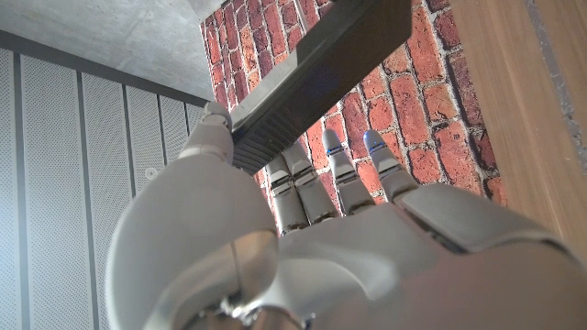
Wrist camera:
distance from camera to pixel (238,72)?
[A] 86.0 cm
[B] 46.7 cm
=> [A] 86.0 cm
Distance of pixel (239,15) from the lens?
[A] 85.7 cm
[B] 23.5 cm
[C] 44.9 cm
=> [A] 85.7 cm
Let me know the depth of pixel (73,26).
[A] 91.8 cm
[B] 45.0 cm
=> [A] 91.8 cm
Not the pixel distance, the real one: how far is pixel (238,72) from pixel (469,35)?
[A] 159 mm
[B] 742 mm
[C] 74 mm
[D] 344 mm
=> [B] 742 mm
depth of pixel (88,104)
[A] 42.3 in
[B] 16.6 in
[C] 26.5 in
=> [A] 42.3 in
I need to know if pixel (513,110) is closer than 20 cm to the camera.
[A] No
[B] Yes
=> [A] No
